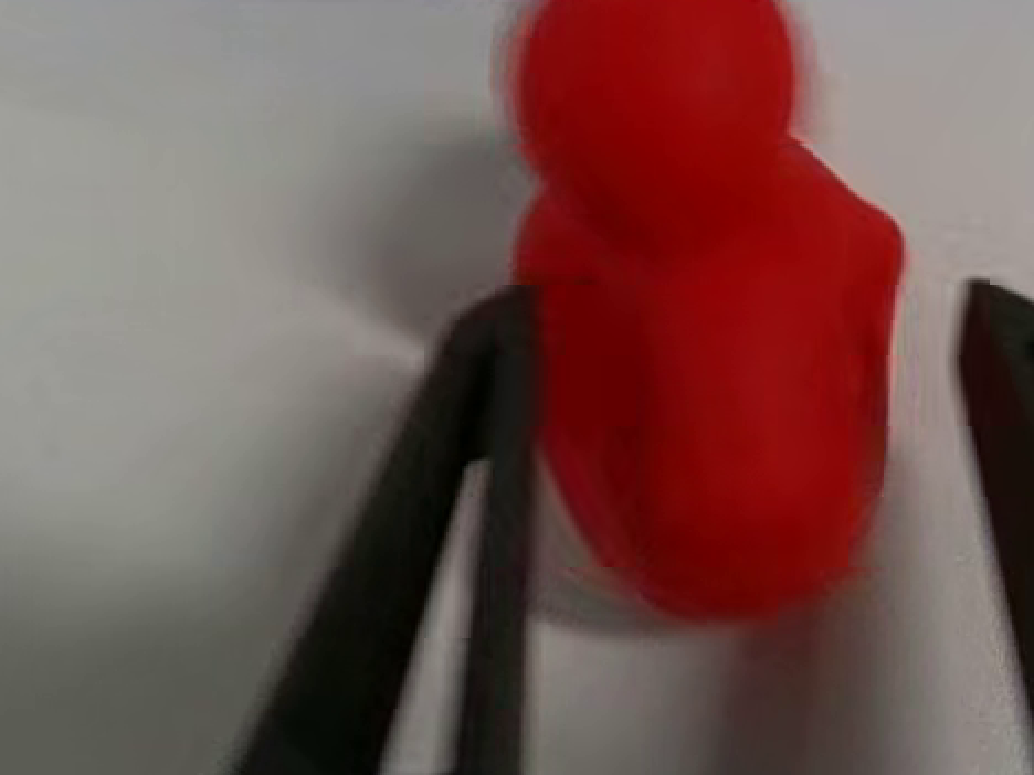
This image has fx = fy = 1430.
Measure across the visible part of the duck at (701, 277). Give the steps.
Real size: about 3.3 cm
Edge pixels: (518, 282), (902, 272)
Size in pixels = sqrt((902 - 518)^2 + (282 - 272)^2) = 384 px
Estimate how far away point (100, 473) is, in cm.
14.6
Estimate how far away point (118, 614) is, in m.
0.14
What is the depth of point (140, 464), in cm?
14.7
